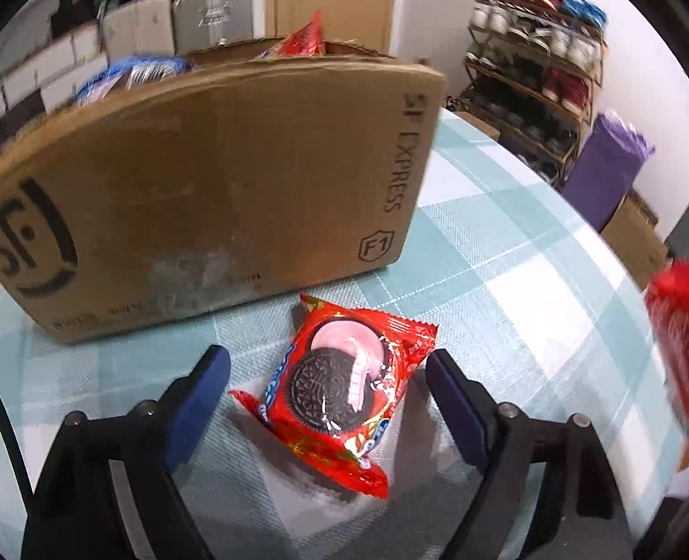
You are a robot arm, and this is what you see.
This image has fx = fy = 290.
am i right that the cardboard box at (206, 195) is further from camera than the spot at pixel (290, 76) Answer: Yep
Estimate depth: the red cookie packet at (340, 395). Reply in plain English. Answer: 10 cm from the camera.
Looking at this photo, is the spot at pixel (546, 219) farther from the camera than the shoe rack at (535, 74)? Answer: Nope
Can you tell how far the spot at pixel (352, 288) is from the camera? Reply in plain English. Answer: Close to 16 cm.
